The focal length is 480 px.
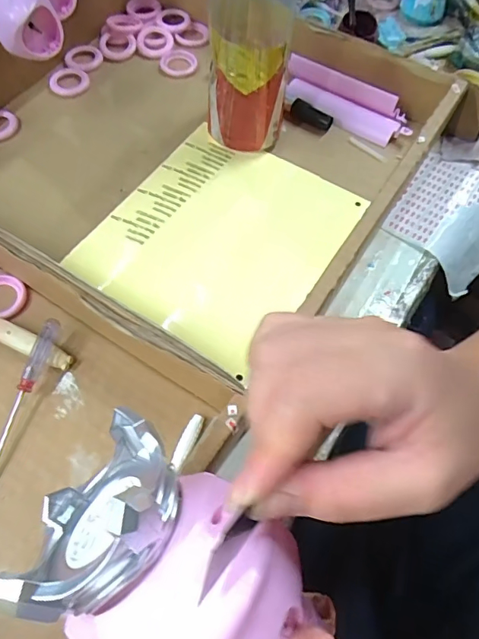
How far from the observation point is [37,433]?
0.313 metres

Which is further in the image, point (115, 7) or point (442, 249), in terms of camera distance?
point (115, 7)

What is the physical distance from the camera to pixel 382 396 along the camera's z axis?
149 mm

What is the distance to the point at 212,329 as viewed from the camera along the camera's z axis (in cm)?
34.2

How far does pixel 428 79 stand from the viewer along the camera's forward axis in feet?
1.406

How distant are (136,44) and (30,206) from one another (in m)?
0.220

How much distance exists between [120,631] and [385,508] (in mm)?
95

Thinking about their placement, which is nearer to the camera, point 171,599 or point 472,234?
point 171,599

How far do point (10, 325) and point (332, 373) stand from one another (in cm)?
26.6

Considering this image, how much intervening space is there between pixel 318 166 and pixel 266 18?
0.124m

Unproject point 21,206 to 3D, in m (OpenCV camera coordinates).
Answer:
(-0.180, -0.093, 0.394)

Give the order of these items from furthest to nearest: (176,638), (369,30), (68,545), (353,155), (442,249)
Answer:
(369,30)
(353,155)
(442,249)
(68,545)
(176,638)

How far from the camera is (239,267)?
1.209ft

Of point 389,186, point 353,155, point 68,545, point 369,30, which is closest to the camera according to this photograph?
point 68,545

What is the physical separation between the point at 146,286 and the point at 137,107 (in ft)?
0.687

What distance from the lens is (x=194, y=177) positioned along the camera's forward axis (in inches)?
15.83

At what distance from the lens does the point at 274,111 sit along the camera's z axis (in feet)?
1.304

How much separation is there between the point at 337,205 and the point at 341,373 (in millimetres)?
289

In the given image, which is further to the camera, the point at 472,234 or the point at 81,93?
the point at 81,93

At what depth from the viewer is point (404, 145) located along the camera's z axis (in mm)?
442

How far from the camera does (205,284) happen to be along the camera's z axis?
0.359 meters

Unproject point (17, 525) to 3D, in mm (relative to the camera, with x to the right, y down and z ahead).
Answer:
(-133, 123, 286)

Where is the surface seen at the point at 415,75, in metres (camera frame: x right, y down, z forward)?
(0.159, -0.220, 0.429)
